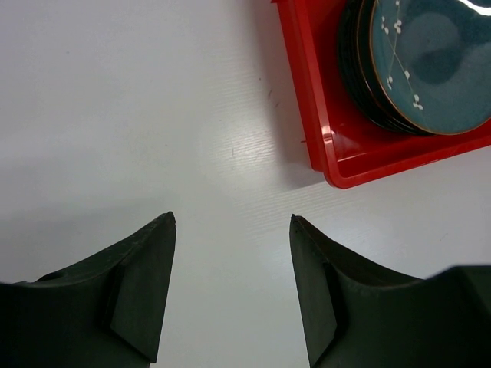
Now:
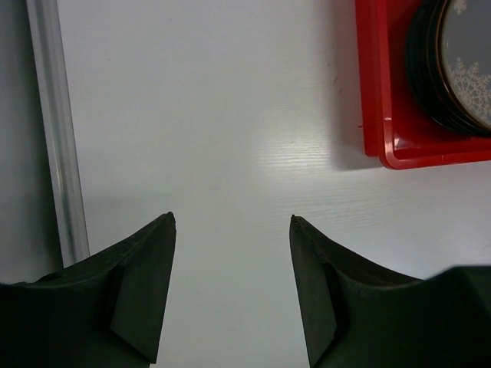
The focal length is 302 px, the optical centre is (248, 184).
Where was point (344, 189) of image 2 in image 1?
[295, 208]
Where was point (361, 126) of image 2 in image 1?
[303, 140]
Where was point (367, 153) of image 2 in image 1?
[313, 168]
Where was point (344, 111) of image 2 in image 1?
[283, 127]
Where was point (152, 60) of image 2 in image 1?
[54, 101]
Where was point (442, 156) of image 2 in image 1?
[387, 166]
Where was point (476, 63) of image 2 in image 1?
[407, 65]
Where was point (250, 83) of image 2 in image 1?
[176, 112]
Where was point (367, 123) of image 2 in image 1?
[309, 138]
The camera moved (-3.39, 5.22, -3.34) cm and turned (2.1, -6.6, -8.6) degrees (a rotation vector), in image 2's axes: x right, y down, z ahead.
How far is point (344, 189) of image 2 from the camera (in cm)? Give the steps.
In image 1: (295, 208)
Lens distortion: small
With the camera's turn undone = (295, 208) rotated by (-2.1, 6.6, 8.6) degrees = (326, 229)
Parallax in y = 229 - 189 = 40 px
Pixels from centre = 229 - 184 = 45 px
Depth = (focal length · move down - pixels from centre · move ahead) / parallax = (302 · 5.22 - 45 · (-3.34)) / 40 = (1576.44 - (-150.3)) / 40 = 1726.74 / 40 = 43.2 cm
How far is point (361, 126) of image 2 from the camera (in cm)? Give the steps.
In image 1: (303, 140)
Lens distortion: small
With the camera's turn undone = (303, 140) rotated by (-2.1, 6.6, 8.6) degrees = (345, 162)
Parallax in y = 162 - 126 = 36 px
Pixels from centre = 162 - 184 = -22 px
Depth = (focal length · move down - pixels from centre · move ahead) / parallax = (302 · 5.22 - (-22) · (-3.34)) / 36 = (1576.44 - 73.48) / 36 = 1502.96 / 36 = 41.7 cm
